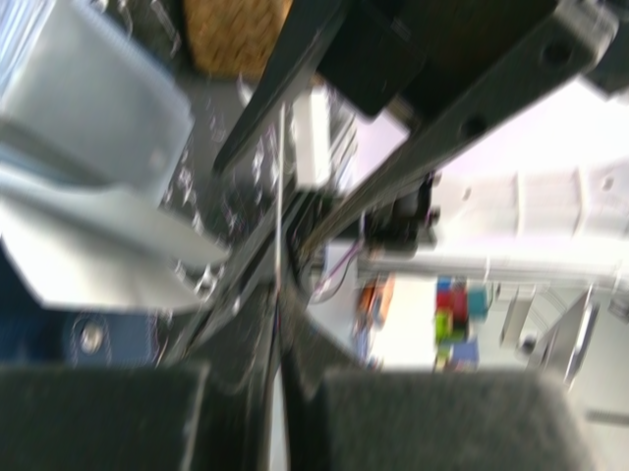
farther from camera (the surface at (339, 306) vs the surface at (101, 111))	The surface at (339, 306)
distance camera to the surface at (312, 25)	6.1 inches
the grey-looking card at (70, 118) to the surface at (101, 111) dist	0.5 inches
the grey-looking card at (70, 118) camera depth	5.5 inches
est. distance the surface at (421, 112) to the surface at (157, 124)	4.7 inches
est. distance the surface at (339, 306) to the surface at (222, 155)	22.3 inches
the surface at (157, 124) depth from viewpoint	7.2 inches
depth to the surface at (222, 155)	6.9 inches
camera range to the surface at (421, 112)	7.9 inches
